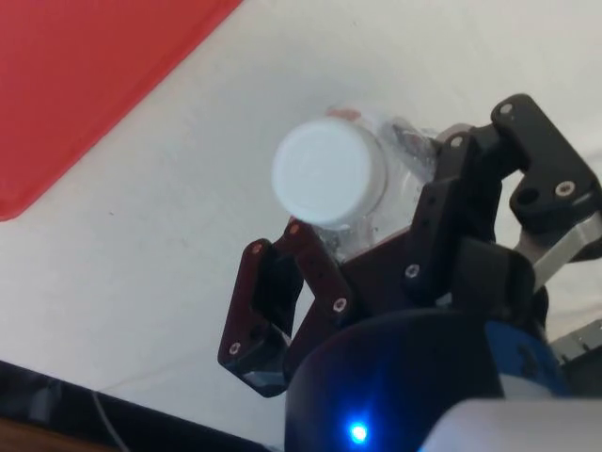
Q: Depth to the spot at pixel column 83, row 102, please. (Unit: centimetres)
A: 48.5 cm
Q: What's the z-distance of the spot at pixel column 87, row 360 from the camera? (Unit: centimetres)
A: 75.1 cm
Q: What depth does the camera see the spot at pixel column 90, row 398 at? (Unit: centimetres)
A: 87.9 cm
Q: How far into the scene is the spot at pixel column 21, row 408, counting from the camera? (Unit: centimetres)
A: 90.1 cm
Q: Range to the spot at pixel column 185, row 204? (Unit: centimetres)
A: 59.0 cm
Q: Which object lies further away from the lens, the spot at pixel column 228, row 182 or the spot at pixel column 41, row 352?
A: the spot at pixel column 41, row 352
